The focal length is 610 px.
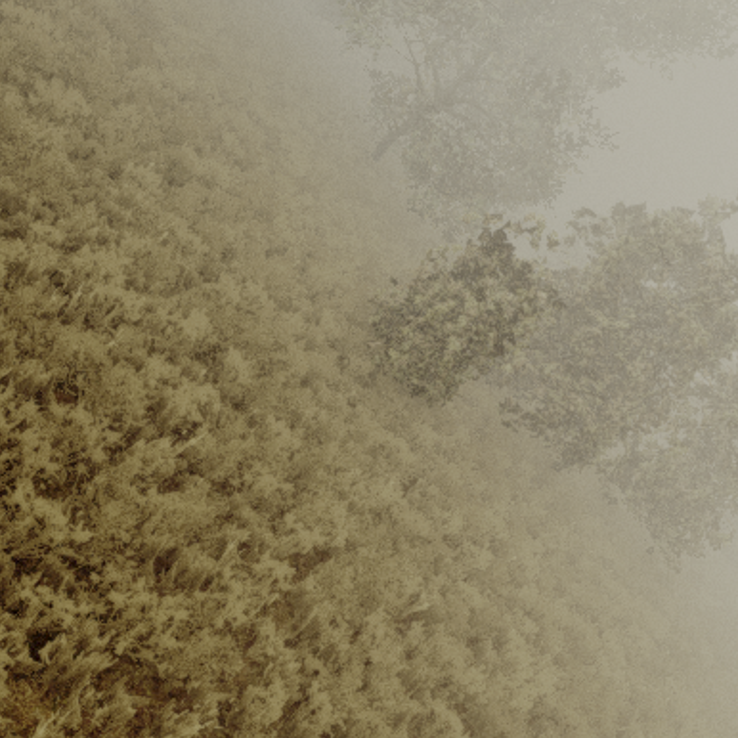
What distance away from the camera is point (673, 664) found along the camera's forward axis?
12090 millimetres

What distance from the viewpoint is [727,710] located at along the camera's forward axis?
13.1 meters

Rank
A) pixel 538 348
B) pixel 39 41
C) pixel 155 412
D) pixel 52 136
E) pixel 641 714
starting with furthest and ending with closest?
pixel 538 348 → pixel 641 714 → pixel 39 41 → pixel 52 136 → pixel 155 412

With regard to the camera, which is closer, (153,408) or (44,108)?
(153,408)

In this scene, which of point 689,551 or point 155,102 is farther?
point 689,551

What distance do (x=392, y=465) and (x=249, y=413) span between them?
8.25 feet

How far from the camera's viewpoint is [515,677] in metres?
8.07

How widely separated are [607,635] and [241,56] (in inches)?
727

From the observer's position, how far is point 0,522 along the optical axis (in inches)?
184

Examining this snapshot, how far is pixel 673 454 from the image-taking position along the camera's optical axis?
40.2 feet

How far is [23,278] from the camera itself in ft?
22.0

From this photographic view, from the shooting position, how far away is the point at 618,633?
1165 centimetres

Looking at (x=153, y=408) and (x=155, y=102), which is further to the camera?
(x=155, y=102)

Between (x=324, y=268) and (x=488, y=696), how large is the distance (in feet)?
26.4

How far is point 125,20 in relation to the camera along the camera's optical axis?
13308 mm

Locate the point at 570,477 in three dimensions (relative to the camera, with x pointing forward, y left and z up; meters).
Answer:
(16.93, -5.79, -3.03)

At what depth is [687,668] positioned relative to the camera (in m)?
13.1

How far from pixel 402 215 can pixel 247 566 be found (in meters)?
18.2

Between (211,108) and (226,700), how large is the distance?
13.1m

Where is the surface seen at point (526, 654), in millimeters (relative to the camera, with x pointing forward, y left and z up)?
(8267, -2192, -3881)

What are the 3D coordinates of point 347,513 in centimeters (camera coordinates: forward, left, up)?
(774, 23, -178)

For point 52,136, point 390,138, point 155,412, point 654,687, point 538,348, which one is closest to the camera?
point 155,412

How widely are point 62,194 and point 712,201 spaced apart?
1422 centimetres
